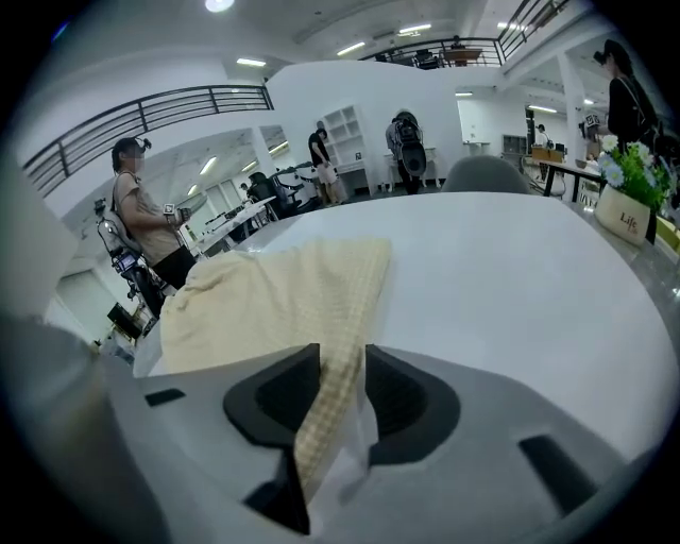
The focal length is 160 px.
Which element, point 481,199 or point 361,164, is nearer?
point 481,199

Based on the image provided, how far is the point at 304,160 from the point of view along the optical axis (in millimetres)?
3604

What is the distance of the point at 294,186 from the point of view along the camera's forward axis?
3.081 meters

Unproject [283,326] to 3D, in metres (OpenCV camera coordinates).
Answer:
(-0.059, 0.061, 0.152)

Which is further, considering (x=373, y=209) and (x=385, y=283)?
(x=373, y=209)

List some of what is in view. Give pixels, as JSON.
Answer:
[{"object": "pants", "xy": [334, 350]}]

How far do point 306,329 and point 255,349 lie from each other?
0.057 metres

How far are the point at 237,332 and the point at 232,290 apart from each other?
75mm

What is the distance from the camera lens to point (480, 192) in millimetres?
281

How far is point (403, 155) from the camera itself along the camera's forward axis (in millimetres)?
1885

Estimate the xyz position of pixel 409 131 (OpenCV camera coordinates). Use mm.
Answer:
(941, -1853, 1700)

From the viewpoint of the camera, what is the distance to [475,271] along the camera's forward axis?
12.8 cm

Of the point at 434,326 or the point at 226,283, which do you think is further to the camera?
the point at 226,283

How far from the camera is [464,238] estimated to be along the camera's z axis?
6.90 inches

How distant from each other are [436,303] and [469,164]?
62.8cm

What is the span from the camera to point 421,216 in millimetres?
264

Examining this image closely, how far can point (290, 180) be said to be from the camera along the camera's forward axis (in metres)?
3.006

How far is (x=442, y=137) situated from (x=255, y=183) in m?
3.395
